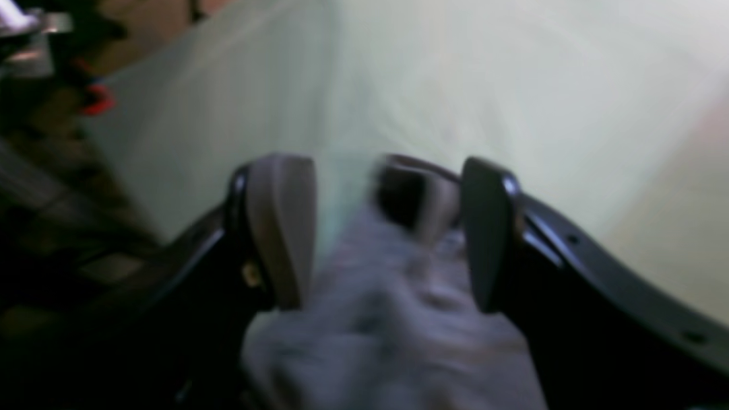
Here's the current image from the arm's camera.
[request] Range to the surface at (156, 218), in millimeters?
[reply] Its depth is about 341 mm.
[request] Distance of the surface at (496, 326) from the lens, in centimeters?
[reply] 22.4 cm.
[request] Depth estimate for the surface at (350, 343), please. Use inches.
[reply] About 9.3 in from the camera.
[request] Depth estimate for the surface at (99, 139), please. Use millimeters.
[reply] 408 mm or so.
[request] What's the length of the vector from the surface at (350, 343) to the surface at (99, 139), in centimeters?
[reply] About 35.8 cm.
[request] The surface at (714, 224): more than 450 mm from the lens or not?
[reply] Nope.
